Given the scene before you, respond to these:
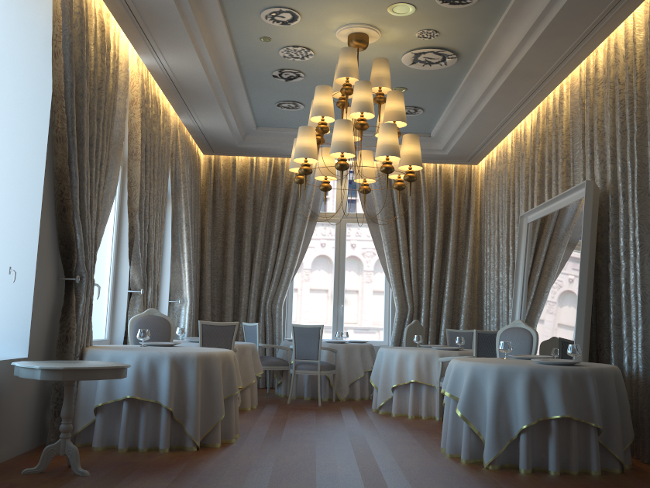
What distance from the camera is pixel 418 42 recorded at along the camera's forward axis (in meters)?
7.76

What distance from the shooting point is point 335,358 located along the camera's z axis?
10.0 metres

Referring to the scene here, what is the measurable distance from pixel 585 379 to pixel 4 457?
15.0 feet

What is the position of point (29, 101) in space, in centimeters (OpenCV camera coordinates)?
(-253, -122, 588)

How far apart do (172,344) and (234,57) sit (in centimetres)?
355

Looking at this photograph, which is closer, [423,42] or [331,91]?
[331,91]

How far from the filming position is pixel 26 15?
596 cm

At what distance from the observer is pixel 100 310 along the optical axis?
8.49 meters

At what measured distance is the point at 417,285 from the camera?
12080mm

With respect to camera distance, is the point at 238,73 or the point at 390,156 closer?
the point at 390,156

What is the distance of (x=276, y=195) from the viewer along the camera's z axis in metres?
12.3

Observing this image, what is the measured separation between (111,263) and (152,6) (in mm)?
3300

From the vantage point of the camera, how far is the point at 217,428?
617 cm

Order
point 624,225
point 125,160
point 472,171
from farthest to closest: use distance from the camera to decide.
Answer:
point 472,171 → point 125,160 → point 624,225

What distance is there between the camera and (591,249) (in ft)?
22.2

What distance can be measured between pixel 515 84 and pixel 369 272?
1118 cm

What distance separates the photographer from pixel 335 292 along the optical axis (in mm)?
12514

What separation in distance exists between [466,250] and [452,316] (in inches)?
49.6

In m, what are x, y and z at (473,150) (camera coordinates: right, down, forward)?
(2.48, -1.55, 11.41)

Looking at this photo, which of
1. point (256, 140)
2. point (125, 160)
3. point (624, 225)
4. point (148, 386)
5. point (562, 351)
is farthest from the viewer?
point (256, 140)

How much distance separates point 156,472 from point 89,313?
1912mm

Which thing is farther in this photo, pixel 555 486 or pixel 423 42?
pixel 423 42

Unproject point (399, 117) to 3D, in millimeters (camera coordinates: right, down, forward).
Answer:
(778, -1321, 7150)
